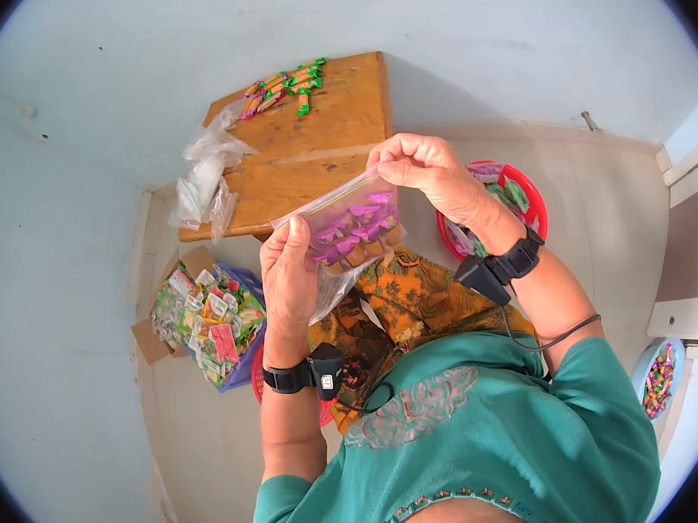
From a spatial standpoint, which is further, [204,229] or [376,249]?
[204,229]

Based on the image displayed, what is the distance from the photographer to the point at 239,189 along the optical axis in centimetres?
59.7

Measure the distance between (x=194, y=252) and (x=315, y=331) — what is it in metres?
0.855

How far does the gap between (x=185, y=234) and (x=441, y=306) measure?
0.644 m

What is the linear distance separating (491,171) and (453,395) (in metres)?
0.759

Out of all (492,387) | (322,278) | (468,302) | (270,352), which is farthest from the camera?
(322,278)

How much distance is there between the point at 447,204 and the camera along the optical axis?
0.803 feet

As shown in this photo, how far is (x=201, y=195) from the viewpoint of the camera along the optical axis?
58.3 centimetres

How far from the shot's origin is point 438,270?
1.499 ft

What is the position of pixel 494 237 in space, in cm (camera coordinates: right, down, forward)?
(15.7, -2.5, 25.9)

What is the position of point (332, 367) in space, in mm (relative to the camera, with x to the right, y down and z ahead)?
(-18, 122, 289)

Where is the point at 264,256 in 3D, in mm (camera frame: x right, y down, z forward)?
(-89, -5, 275)

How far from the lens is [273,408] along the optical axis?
0.299m

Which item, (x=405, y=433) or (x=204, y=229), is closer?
(x=405, y=433)

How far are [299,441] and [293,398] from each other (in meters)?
0.078

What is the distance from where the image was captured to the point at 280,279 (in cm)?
25.6

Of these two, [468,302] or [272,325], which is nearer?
[272,325]

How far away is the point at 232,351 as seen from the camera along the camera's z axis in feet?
2.688

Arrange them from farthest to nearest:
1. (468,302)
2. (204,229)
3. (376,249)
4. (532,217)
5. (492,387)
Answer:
(532,217) → (204,229) → (468,302) → (376,249) → (492,387)

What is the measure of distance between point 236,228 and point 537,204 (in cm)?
86.8

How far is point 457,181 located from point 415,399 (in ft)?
0.831

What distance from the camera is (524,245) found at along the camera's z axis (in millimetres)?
243

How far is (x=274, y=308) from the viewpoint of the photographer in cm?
26.6
